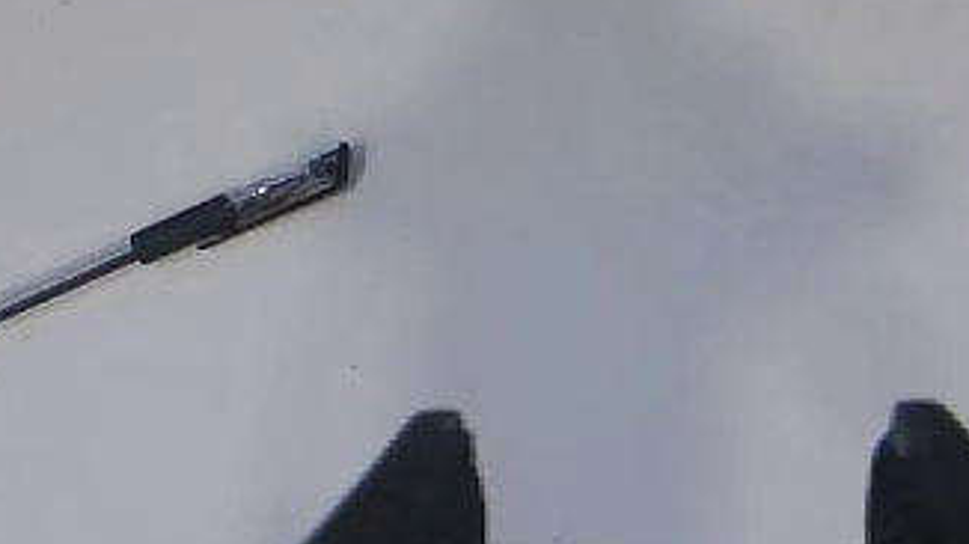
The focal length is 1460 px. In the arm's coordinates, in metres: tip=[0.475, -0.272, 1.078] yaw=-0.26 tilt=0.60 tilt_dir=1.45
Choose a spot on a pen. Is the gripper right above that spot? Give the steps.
Pen: at (239, 212)
Where the gripper would land: (744, 405)
Offset right in the image ≈ -0.148 m
Offset up in the image ≈ 0.057 m
Image right, in the arm's axes = (cos(yaw), sin(yaw)) = (cos(-0.26), sin(-0.26)) = (0.966, -0.257)
Image up, in the arm's axes = (-sin(yaw), cos(yaw)) = (0.257, 0.966)
Move = offset right · image right + offset up · image up = -0.148 · (0.966, -0.257) + 0.057 · (0.257, 0.966) = (-0.128, 0.093) m
Goal = tip + move = (0.475, -0.272) + (-0.128, 0.093) = (0.347, -0.179) m
Distance to move = √((-0.128)² + 0.093²) = 0.158 m
Lined up (within 0.02 m)? 0.158 ≥ 0.02, so no
